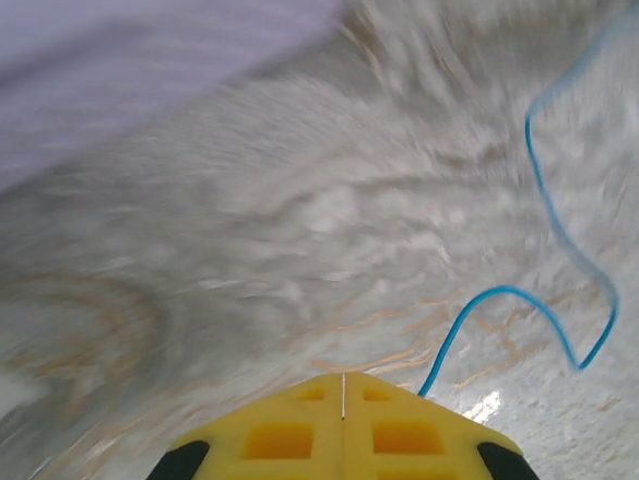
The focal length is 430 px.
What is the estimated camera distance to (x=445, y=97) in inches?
7.69

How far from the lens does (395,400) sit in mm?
77

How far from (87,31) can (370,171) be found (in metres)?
0.126

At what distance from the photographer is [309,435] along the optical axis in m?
0.071

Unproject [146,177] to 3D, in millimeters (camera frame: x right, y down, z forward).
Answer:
(-67, -24, 167)

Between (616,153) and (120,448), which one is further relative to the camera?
(616,153)

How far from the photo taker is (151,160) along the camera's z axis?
169 millimetres

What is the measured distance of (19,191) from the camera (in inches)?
6.26

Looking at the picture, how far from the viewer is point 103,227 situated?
162 mm

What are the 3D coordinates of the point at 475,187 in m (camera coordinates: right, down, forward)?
(0.070, -0.024, 0.190)

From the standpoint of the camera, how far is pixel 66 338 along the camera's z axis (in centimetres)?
15.4

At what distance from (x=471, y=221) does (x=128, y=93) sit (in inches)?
5.62

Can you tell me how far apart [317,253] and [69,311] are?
0.093 m

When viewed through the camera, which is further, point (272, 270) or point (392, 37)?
point (392, 37)

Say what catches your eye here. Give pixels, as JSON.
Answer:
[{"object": "thin blue cable", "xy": [496, 291]}]

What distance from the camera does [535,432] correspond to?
0.578ft

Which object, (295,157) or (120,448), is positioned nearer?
(120,448)

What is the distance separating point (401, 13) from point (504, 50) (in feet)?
0.178
